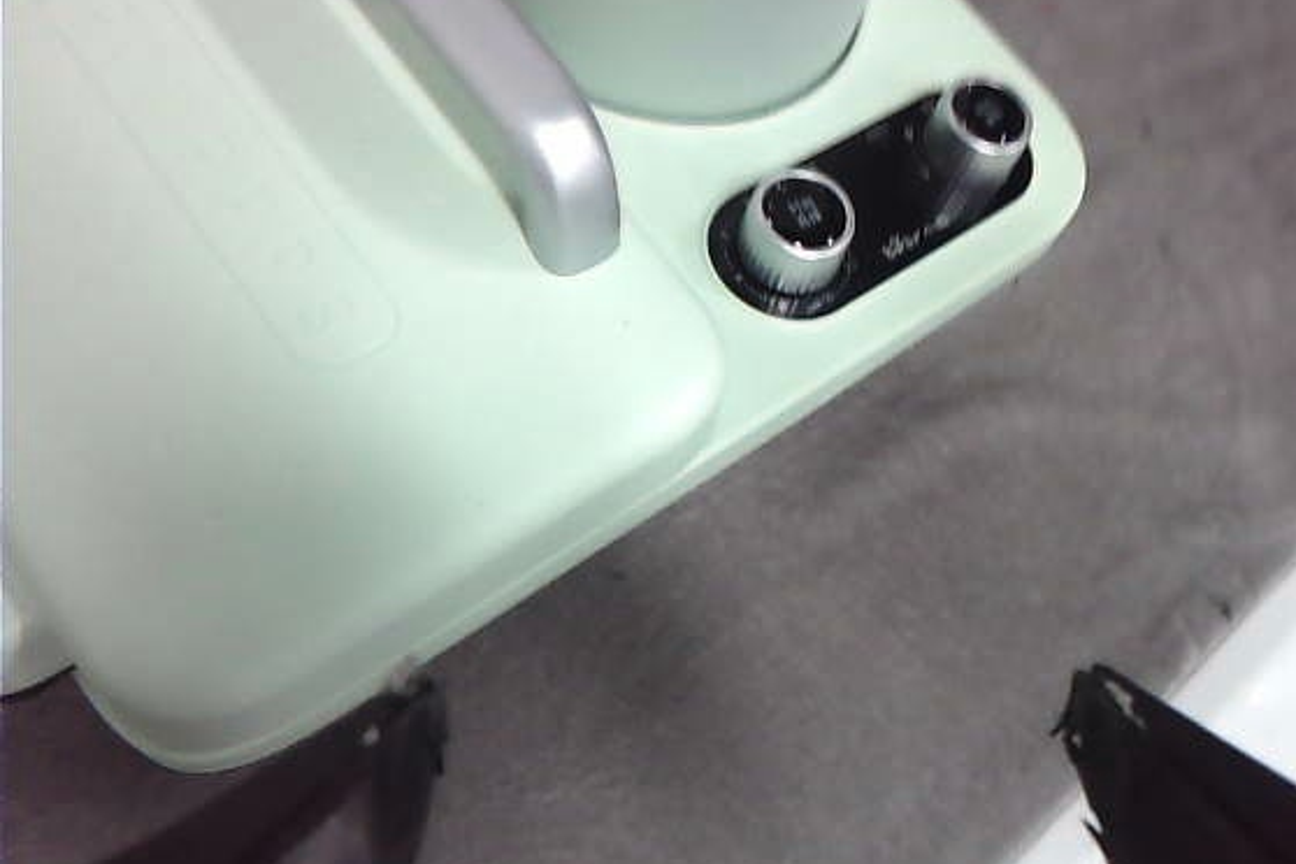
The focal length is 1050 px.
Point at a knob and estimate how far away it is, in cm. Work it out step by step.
Pixel: (797, 217)
Endpoints: (776, 291), (815, 172)
Size in the image = √((815 - 776)² + (291 - 172)²) = 125 px
True size ≈ 3.8 cm
Distance = focal length × true size / size in the image = 1050 × 3.8 / 125 = 31.9 cm
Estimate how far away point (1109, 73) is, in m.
0.49
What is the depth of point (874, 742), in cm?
33.5
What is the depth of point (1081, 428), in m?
0.40
